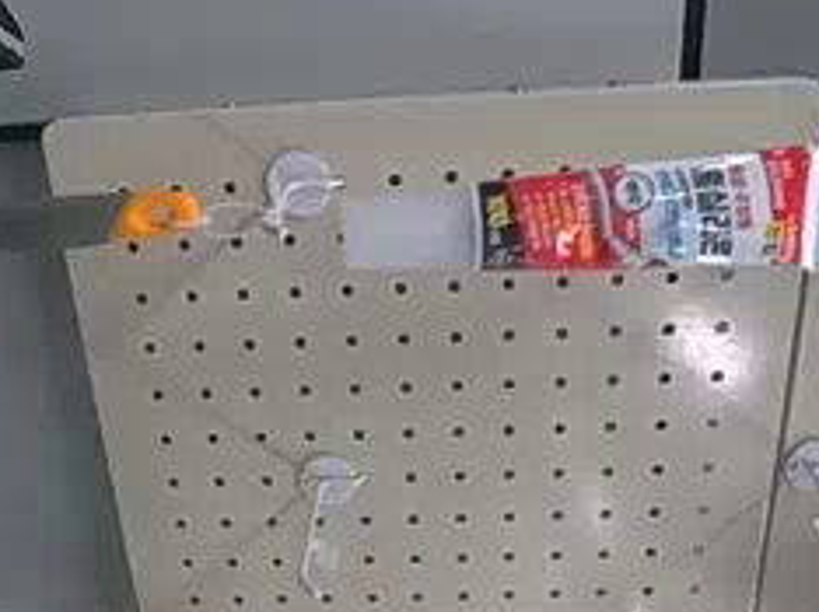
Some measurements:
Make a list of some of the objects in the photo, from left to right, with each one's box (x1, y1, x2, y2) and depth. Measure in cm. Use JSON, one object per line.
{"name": "yellow plastic object", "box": [112, 192, 203, 241], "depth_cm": 31.4}
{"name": "white pegboard hook", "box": [203, 150, 346, 238], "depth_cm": 39.0}
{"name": "white pegboard hook", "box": [298, 458, 368, 602], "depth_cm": 45.0}

